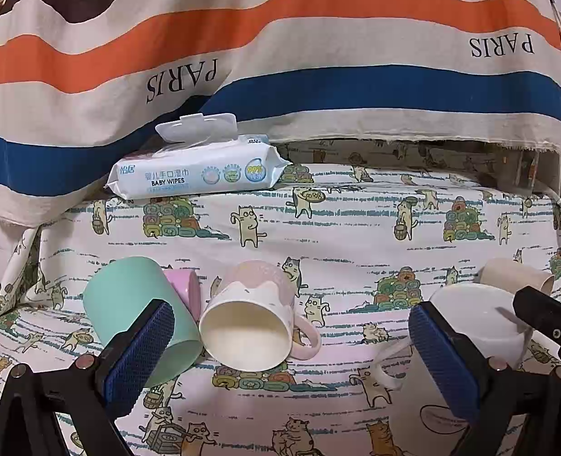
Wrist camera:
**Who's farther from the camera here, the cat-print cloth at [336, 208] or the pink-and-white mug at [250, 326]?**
cat-print cloth

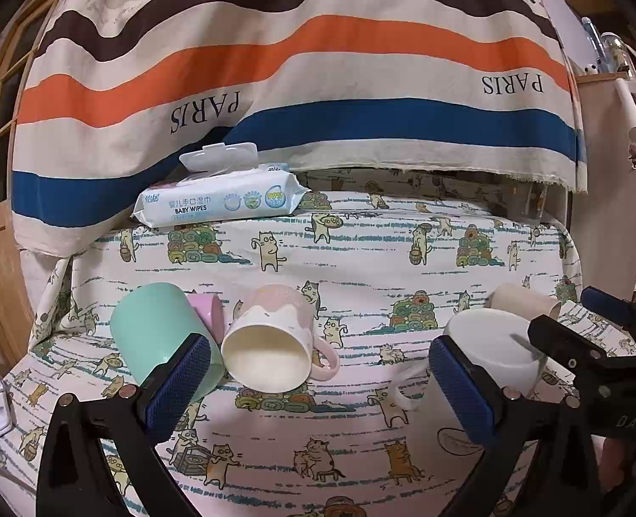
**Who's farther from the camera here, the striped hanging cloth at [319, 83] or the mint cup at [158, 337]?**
striped hanging cloth

